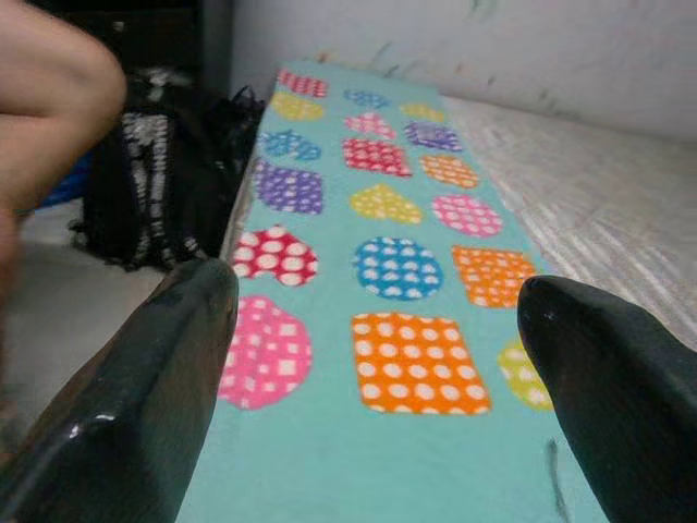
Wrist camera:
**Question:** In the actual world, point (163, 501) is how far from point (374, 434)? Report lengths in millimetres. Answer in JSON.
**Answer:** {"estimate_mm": 377}

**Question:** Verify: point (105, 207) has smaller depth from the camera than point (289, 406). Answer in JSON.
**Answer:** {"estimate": false}

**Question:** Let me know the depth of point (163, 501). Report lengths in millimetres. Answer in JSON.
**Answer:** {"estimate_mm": 67}

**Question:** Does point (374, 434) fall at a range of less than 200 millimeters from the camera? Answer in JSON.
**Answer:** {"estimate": false}

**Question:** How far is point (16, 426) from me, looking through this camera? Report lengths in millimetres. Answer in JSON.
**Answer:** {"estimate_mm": 778}

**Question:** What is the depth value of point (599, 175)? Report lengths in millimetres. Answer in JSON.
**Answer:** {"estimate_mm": 1133}

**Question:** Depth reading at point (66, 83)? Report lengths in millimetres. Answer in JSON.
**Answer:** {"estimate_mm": 646}

